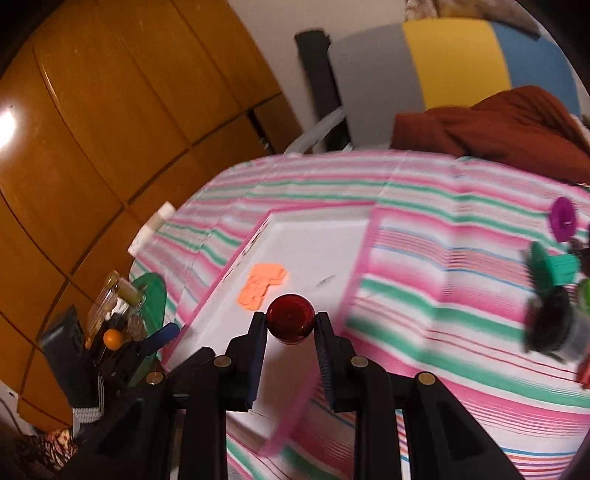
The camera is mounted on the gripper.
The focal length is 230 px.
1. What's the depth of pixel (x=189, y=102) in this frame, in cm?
The camera is 79.7 centimetres from pixel (x=189, y=102).
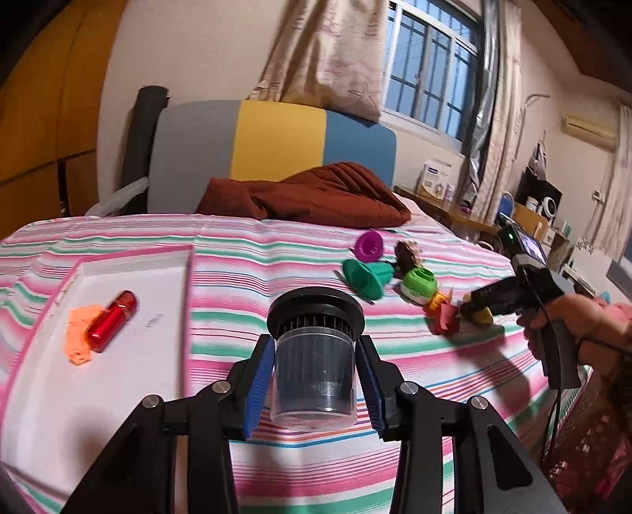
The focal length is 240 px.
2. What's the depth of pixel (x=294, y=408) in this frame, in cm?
The camera is 8.7 centimetres from pixel (x=294, y=408).
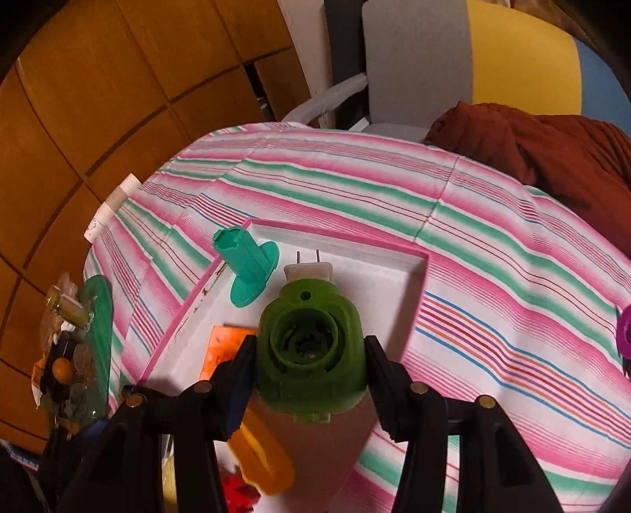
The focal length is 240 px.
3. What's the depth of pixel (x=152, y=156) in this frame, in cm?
The camera is 63.6 centimetres from pixel (x=152, y=156).
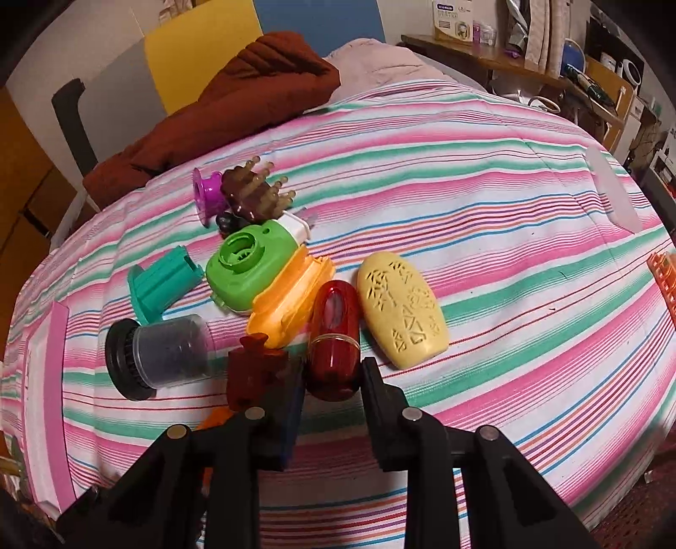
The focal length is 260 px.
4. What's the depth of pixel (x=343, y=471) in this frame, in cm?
The camera is 12.0 centimetres from pixel (x=343, y=471).
